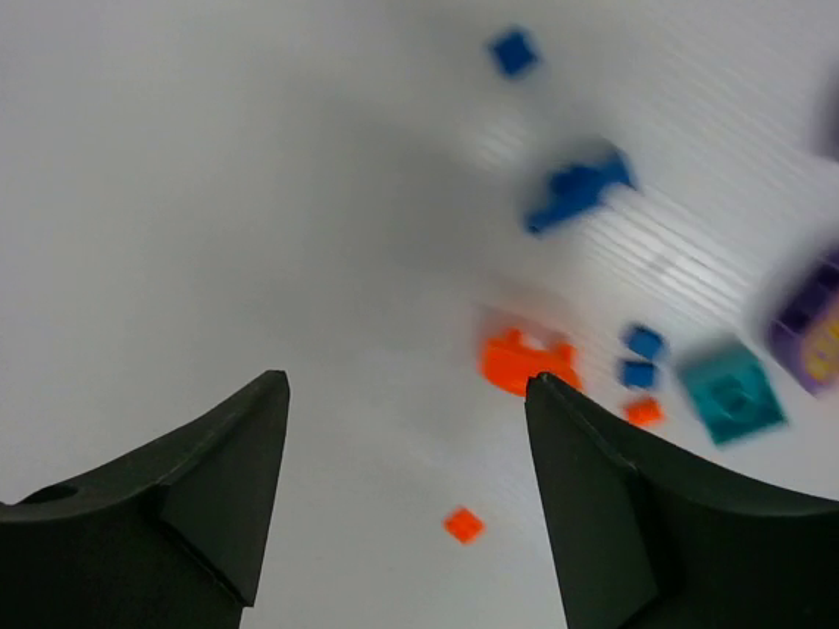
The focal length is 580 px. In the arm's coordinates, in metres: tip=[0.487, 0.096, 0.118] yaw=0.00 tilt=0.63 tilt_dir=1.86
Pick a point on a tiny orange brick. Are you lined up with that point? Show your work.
Tiny orange brick: pixel (462, 525)
Where the gripper would land if lowered straight down: (465, 275)
Gap right in the image ≈ 0.000 m
Gap up in the image ≈ -0.137 m
Image right, in the arm's axes = (cos(yaw), sin(yaw)) = (cos(0.00), sin(0.00)) = (1.000, 0.000)
Image up, in the arm's axes = (-sin(yaw), cos(yaw)) = (0.000, 1.000)
Move = gap right * image right + gap up * image up = 0.000 * (1.000, 0.000) + (-0.137) * (0.000, 1.000) = (0.000, -0.137) m
Target = tip + move = (0.487, 0.096) + (0.000, -0.137) = (0.487, -0.041) m
Distance to move = sqrt(0.000^2 + (-0.137)^2) = 0.137 m
Lined up (within 0.02 m)? 0.137 >= 0.02, so no
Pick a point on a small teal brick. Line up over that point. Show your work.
Small teal brick: pixel (726, 385)
Where the gripper would land if lowered straight down: (465, 275)
Gap right in the image ≈ 0.116 m
Gap up in the image ≈ -0.042 m
Image right, in the arm's axes = (cos(yaw), sin(yaw)) = (cos(0.00), sin(0.00)) = (1.000, 0.000)
Image up, in the arm's axes = (-sin(yaw), cos(yaw)) = (0.000, 1.000)
Move = gap right * image right + gap up * image up = 0.116 * (1.000, 0.000) + (-0.042) * (0.000, 1.000) = (0.116, -0.042) m
Target = tip + move = (0.487, 0.096) + (0.116, -0.042) = (0.603, 0.054) m
Distance to move = sqrt(0.116^2 + (-0.042)^2) = 0.123 m
Lined up before the move (within 0.02 m)? 0.123 >= 0.02, so no
